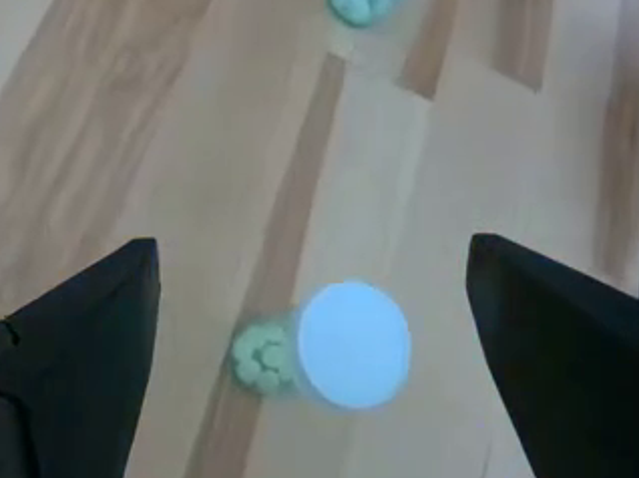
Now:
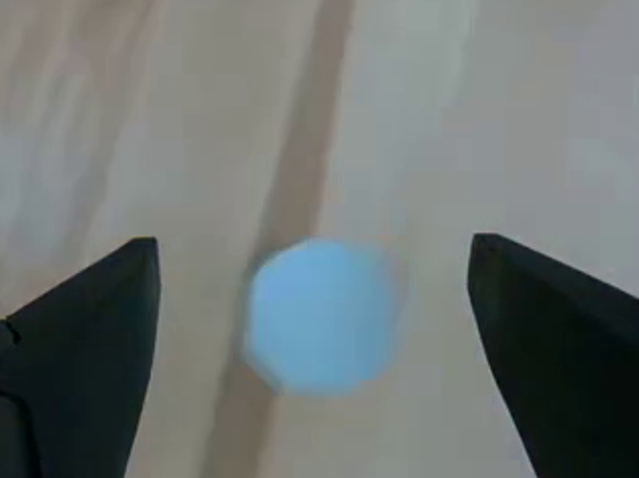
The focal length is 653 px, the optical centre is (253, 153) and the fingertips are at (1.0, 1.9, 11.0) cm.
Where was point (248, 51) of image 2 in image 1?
[245, 143]
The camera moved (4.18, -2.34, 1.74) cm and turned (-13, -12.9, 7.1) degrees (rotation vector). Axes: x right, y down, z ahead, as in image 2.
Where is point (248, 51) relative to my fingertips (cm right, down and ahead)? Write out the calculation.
In image 1: (245, 143)
Lens distortion: small
With the camera's turn undone = (245, 143) rotated by (13, 12.9, -7.1) degrees = (386, -19)
Parallax in x = 386 - 248 = 138 px
Pixels from centre = 386 - 253 = 133 px
Depth = (focal length * move right - pixels from centre * move ahead) / parallax = (653 * 4.18 - 133 * 1.74) / 138 = (2729.54 - 231.42) / 138 = 2498.12 / 138 = 18.1 cm
Right of the camera = (x - centre x) * depth / focal length = (248 - 253) * 18.1 / 653 = -0.1 cm
Down from the camera = (y - centre y) * depth / focal length = (51 - 153) * 18.1 / 653 = -2.8 cm
Offset = (right, down, depth) - fingertips = (-0.1, -2.8, 18.1) - (1.0, 1.9, 11.0) = (-1.1, -4.7, 7.1) cm
Is that point where the fingertips would close? no
